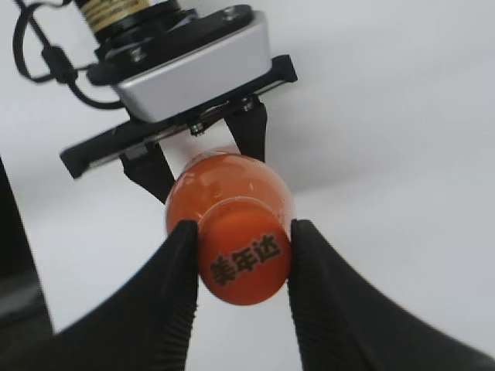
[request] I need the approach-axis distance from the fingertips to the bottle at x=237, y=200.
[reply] 12 millimetres.
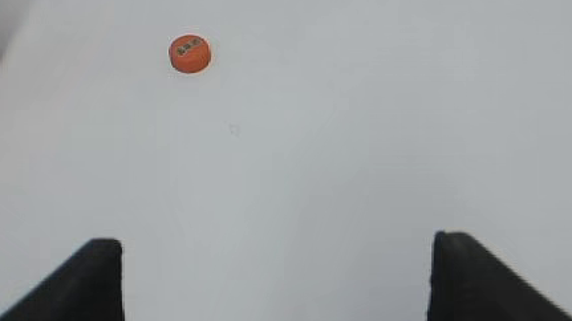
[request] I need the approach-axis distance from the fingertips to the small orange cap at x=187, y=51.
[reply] 353 millimetres.
